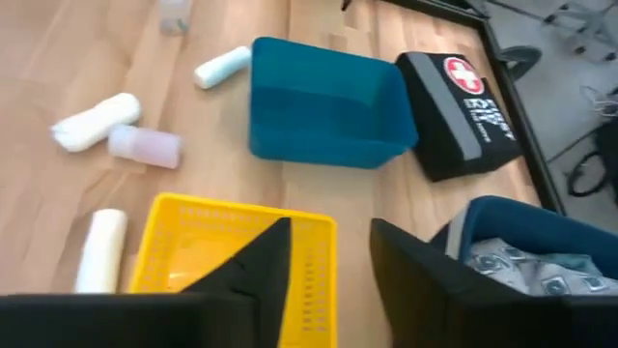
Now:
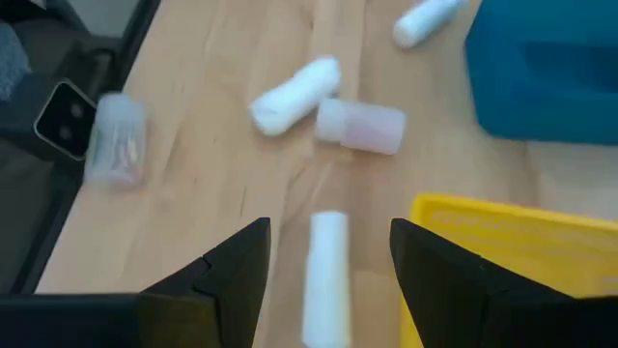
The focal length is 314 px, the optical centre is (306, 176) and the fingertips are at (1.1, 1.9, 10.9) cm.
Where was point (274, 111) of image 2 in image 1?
[68, 133]
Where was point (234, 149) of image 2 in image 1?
[39, 161]
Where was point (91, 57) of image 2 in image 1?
out of view
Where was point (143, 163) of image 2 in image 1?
out of view
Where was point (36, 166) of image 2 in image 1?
out of view
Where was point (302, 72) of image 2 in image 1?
[102, 104]
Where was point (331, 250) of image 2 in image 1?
[103, 237]
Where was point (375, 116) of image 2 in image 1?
[156, 140]
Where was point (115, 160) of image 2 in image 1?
out of view
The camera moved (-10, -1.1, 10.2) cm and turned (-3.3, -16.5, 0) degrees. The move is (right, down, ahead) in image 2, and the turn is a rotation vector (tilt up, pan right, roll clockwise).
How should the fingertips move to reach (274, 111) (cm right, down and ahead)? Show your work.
Match in image 1: (68, 133)
Lens distortion: small
Without the rotation = (68, 133) rotated by (3.3, 16.5, 0) degrees = (186, 122)
Disparity in x = 186 - 274 = -88 px
Pixels from centre = 186 - 306 = -120 px
Depth = (focal length * move right - pixels from centre * move ahead) / disparity = (314 * (-10) - (-120) * 10.2) / (-88) = (-3140 - (-1224)) / (-88) = -1916 / (-88) = 21.8 cm
Right of the camera = (x - centre x) * depth / focal length = (274 - 306) * 21.8 / 314 = -2.2 cm
Down from the camera = (y - centre y) * depth / focal length = (111 - 176) * 21.8 / 314 = -4.5 cm
From the fingertips = (right, down, depth) - fingertips = (-2.2, -4.5, 21.8) - (1.1, 1.9, 10.9) = (-3.3, -6.4, 10.9) cm
Between the fingers? no
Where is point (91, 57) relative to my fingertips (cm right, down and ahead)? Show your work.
Match in image 1: out of view, so can't triangulate
Depth by eye: about 23.7 cm
Right of the camera: about -16.5 cm
Down from the camera: about -9.1 cm
From the fingertips = (right, down, depth) - fingertips = (-16.5, -9.1, 23.7) - (1.1, 1.9, 10.9) = (-17.6, -11.0, 12.8) cm
Between the fingers? no
